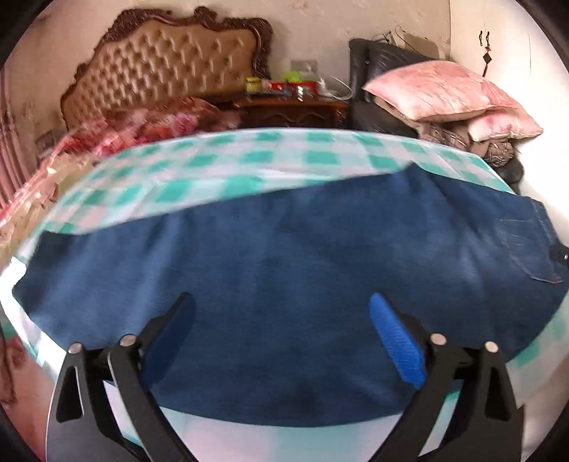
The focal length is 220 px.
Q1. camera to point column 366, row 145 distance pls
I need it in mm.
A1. It's 403 millimeters away.

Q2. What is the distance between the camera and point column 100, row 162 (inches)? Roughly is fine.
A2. Maybe 19 inches.

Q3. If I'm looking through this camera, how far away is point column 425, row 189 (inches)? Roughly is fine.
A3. The camera is 10 inches from point column 425, row 189.

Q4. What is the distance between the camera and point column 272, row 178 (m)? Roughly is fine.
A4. About 0.31 meters from the camera.

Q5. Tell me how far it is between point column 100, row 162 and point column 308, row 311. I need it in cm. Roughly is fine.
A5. Looks like 75 centimeters.

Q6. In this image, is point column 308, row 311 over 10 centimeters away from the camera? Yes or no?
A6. Yes.

